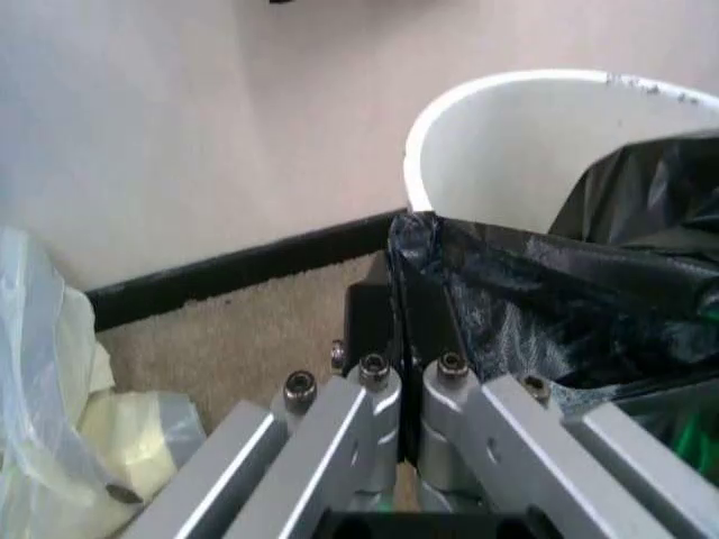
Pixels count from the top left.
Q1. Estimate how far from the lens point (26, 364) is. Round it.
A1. Roughly 32cm.

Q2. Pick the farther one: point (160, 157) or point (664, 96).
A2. Point (160, 157).

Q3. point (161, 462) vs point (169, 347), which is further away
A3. Point (169, 347).

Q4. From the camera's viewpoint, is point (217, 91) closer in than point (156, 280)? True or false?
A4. True.

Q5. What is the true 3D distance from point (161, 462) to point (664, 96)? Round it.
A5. Roughly 51cm.

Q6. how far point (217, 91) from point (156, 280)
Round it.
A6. Roughly 22cm.

